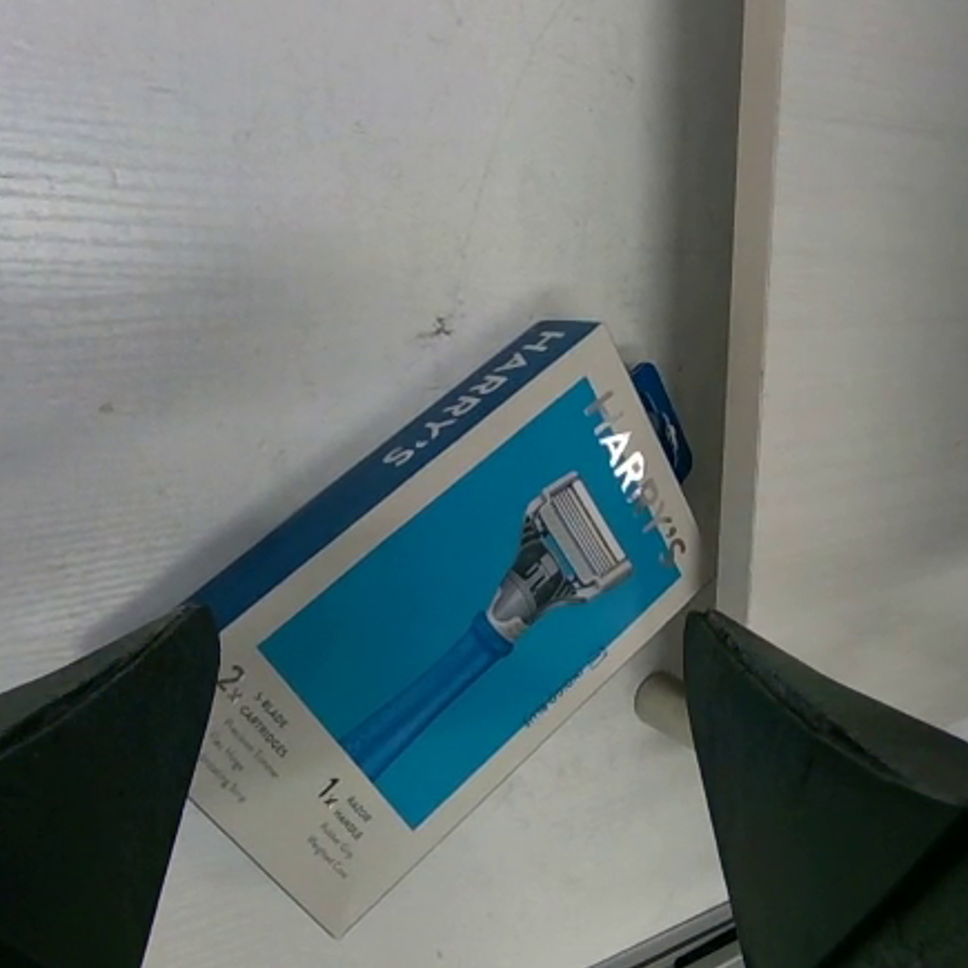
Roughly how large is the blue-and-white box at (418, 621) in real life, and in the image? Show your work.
Actual size ≈ 18.4 cm
Opposite edges: (215, 817), (641, 407)
Size in pixels = √((641 − 215)² + (817 − 407)²) = 591 px
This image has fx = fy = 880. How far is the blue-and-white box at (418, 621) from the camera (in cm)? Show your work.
Depth = focal length × actual size / size in pixels = 880 × 18.4 / 591 = 27.4 cm
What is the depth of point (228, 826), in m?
0.25
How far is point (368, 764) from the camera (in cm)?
27.1
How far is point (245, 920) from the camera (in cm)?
29.8
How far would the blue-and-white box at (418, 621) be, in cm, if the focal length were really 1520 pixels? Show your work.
Depth = focal length × actual size / size in pixels = 1520 × 18.4 / 591 = 47.3 cm
